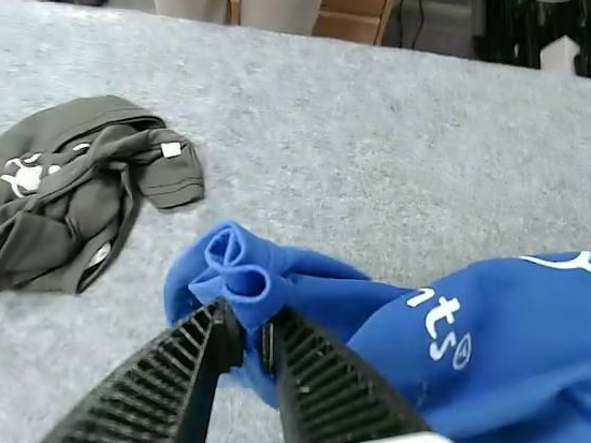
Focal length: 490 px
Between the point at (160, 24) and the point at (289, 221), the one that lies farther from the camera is the point at (160, 24).
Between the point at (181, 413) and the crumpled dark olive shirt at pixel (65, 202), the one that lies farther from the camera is the crumpled dark olive shirt at pixel (65, 202).
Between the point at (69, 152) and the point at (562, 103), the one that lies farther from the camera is the point at (562, 103).
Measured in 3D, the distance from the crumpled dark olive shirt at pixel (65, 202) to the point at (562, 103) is 17.0 inches.
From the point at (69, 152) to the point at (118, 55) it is 6.1 inches.
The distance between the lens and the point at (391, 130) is 17.5 inches.
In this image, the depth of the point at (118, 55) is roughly 18.6 inches.
